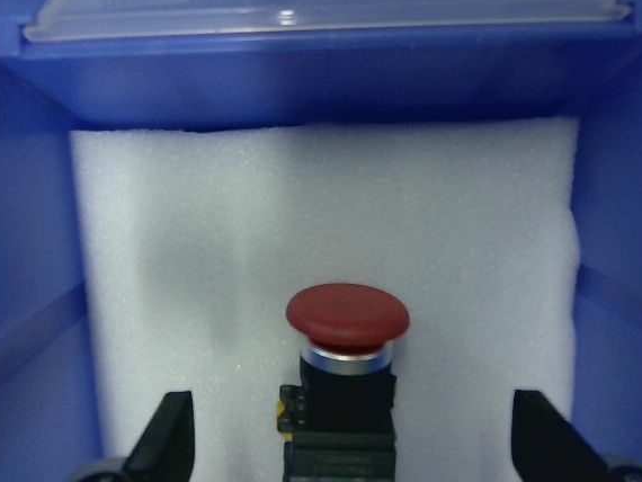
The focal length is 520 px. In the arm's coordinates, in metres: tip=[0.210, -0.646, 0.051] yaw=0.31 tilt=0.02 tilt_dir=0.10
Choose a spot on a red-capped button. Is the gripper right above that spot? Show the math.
Red-capped button: at (340, 315)
Spot straight below the gripper: (357, 401)
Error right in the picture ≈ -0.005 m
Error up in the picture ≈ 0.027 m
Picture right, in the arm's axes = (cos(yaw), sin(yaw)) = (cos(0.31), sin(0.31)) = (0.952, 0.305)
Picture up, in the arm's axes = (-sin(yaw), cos(yaw)) = (-0.305, 0.952)
Move = error right · picture right + error up · picture up = -0.005 · (0.952, 0.305) + 0.027 · (-0.305, 0.952) = (-0.013, 0.024) m
Target = tip + move = (0.210, -0.646) + (-0.013, 0.024) = (0.197, -0.622) m
Length of the move = √((-0.013)² + 0.024²) = 0.027 m
Lined up (within 0.02 m)? 0.027 ≥ 0.02, so no
